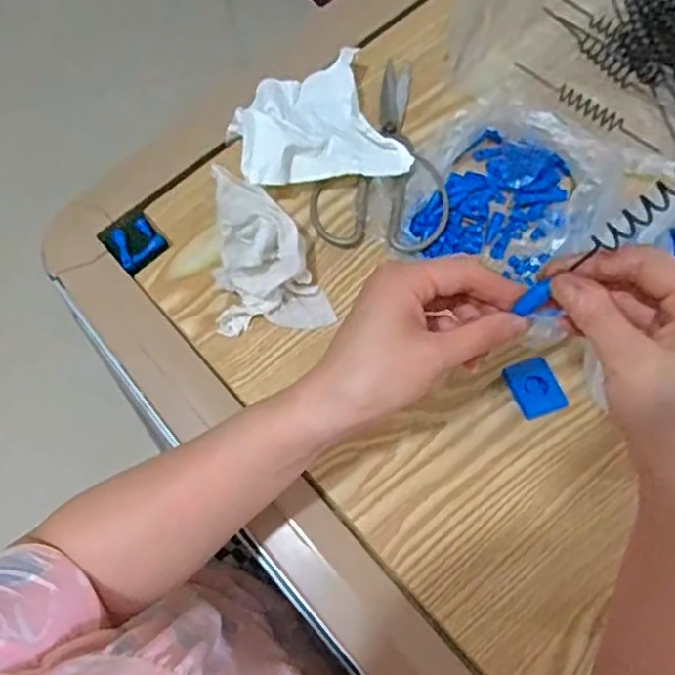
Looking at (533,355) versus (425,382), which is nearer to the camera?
(425,382)

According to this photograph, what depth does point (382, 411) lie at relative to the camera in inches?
13.47

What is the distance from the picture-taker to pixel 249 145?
0.546m

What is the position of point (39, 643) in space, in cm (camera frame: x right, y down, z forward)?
(-14.5, 14.8, 28.4)

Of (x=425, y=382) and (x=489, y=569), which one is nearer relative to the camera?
(x=425, y=382)

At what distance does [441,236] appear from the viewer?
0.576m

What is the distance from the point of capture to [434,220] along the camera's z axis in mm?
580

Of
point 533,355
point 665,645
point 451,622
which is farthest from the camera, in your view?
point 533,355

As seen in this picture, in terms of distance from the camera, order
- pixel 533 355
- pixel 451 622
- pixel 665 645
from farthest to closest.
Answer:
pixel 533 355, pixel 451 622, pixel 665 645

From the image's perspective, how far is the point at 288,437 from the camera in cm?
35.1

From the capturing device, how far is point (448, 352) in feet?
1.134

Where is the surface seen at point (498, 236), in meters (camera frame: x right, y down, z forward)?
(0.127, -0.074, 0.586)

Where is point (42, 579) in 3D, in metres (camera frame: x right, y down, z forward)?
(-0.159, 0.130, 0.322)

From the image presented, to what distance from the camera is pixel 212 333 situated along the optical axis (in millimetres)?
530

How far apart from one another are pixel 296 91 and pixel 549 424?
35.3cm

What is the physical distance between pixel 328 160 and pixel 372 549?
313mm

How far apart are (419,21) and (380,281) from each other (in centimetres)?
40.6

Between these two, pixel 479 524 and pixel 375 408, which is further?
pixel 479 524

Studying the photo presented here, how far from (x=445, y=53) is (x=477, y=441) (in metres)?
0.347

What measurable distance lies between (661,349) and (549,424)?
220 millimetres

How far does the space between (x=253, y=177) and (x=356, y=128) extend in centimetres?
11.5

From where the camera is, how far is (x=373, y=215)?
582 mm

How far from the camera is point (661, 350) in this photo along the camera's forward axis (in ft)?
1.032
